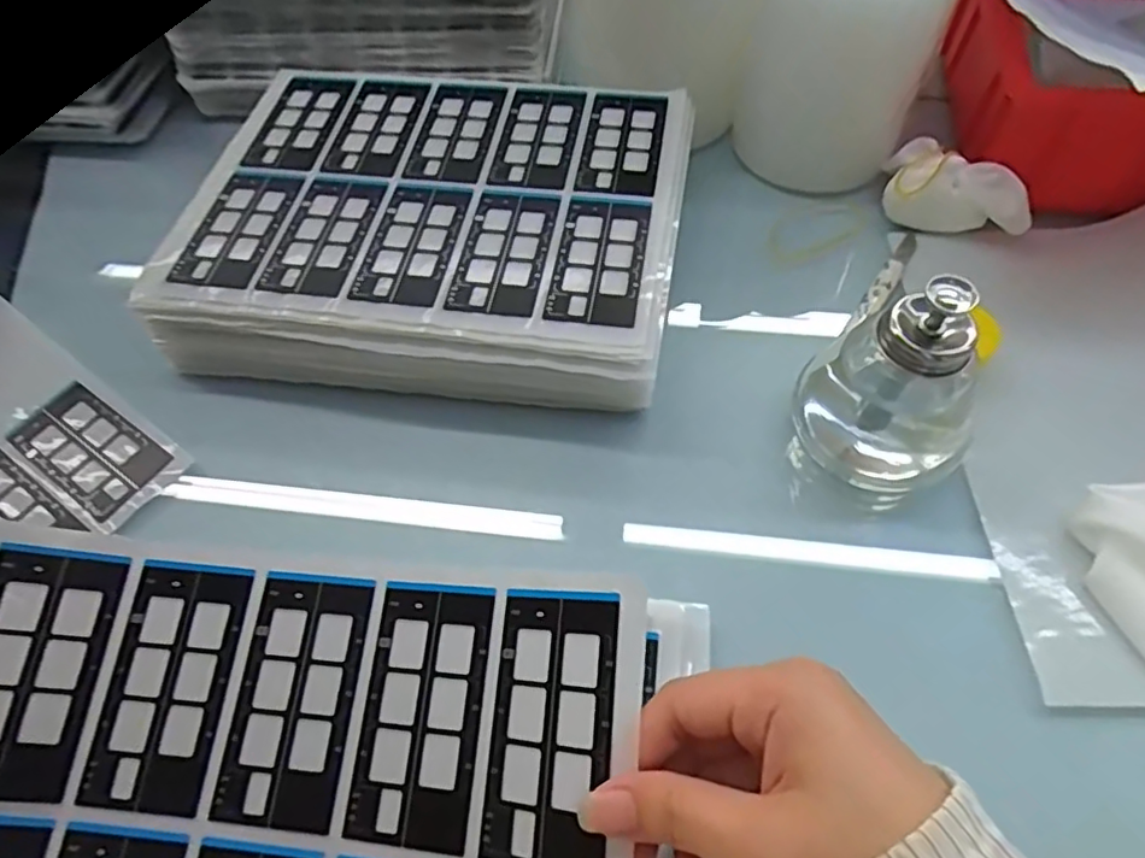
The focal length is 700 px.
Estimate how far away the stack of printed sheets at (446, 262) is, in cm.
42.0
